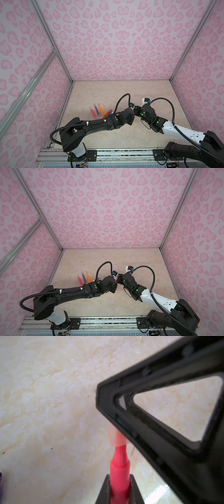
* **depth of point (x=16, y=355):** 28.4 cm
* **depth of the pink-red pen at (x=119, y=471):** 6.8 cm
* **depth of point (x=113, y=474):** 7.0 cm
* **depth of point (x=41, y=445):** 20.9 cm
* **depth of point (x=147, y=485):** 18.7 cm
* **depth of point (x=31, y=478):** 18.9 cm
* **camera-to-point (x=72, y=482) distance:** 18.8 cm
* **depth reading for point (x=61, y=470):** 19.4 cm
